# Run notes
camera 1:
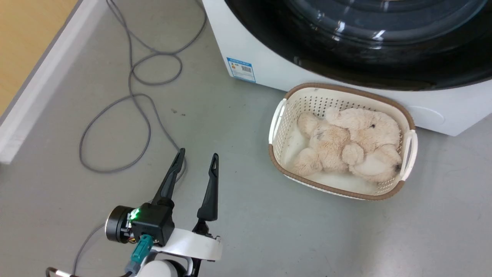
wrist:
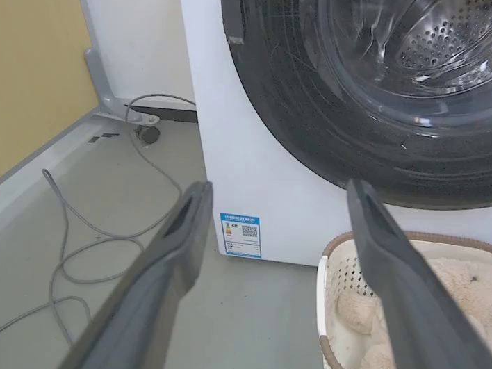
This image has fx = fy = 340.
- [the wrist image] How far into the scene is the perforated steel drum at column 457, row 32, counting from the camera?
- 37.2 centimeters
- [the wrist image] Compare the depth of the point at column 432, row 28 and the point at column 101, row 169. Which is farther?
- the point at column 101, row 169
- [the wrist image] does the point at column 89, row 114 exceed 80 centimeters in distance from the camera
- yes
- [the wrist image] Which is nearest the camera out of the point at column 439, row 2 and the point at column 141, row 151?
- the point at column 439, row 2
